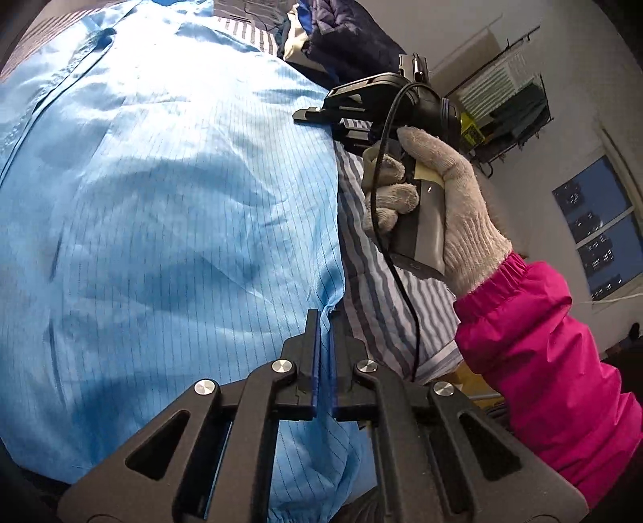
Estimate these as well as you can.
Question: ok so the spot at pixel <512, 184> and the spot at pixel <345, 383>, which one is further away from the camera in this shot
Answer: the spot at pixel <512, 184>

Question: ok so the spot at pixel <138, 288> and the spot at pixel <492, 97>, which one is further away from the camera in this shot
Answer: the spot at pixel <492, 97>

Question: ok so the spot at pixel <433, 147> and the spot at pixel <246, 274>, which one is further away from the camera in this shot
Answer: the spot at pixel <246, 274>

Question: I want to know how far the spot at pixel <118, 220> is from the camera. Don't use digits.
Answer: eleven centimetres

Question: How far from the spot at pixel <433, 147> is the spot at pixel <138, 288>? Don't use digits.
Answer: nineteen centimetres

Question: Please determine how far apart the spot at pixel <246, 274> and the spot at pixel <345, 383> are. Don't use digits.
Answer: eleven centimetres

